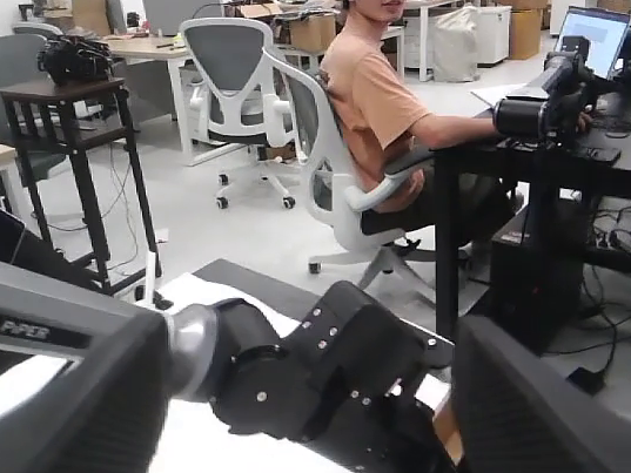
How far is the point at (279, 161) to the point at (240, 124) (feet)? Answer in a sentence. -> Measured point to point, the point at (279, 161) and the point at (240, 124) are 1.8 ft apart.
Please tell me the depth of the point at (316, 357) as seen from the camera. Give it in feet. Answer in a sentence. -> The depth of the point at (316, 357) is 1.3 ft.
Is the point at (571, 398) less than 0.1 ft from the camera? -> No
How far from the camera would you say the point at (536, 54) is (feet)? Answer in a sentence. -> Along the camera's viewing axis, the point at (536, 54) is 19.9 ft out.
the depth at the point at (240, 124) (feet)? Answer in a sentence. -> Relative to the camera, the point at (240, 124) sits at a depth of 9.6 ft.
what is distance of the point at (279, 161) to the camera
Give it in feet. Answer in a sentence. -> From the look of it, the point at (279, 161) is 11.2 ft from the camera.
